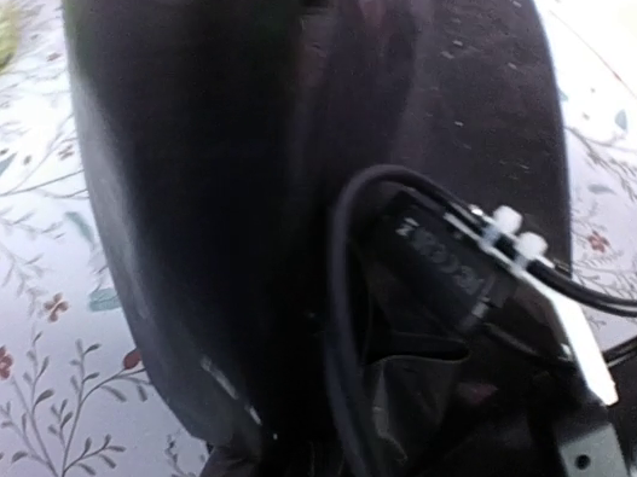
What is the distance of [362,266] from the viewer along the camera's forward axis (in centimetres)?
12.7

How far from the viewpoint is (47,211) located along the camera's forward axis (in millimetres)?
204

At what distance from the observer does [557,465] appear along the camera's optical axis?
67 mm

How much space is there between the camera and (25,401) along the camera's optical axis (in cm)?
15.5

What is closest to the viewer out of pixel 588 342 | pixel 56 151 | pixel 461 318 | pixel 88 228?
pixel 588 342

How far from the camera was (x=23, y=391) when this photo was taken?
6.21 inches

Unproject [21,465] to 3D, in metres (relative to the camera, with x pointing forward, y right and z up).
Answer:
(0.141, -0.143, -0.107)

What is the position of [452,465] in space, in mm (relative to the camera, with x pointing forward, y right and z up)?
(99, 38, -64)

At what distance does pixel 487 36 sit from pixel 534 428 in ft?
0.684

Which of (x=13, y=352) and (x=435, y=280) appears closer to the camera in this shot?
(x=435, y=280)

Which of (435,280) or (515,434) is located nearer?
(515,434)

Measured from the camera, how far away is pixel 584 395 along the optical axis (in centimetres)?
8.7

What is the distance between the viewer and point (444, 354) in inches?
4.87

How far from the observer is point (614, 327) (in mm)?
171

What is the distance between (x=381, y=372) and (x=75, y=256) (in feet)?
0.544

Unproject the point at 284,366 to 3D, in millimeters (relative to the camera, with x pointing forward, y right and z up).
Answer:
(111, -10, -36)

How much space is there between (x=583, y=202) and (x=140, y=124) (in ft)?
0.746

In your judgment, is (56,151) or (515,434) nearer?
(515,434)

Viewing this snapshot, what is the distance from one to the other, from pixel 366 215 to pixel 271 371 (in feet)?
0.185

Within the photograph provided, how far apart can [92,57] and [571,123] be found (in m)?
0.272

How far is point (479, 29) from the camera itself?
0.678 ft

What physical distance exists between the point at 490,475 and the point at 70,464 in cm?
17.2

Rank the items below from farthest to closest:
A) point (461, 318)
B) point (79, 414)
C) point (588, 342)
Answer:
point (79, 414) > point (461, 318) > point (588, 342)
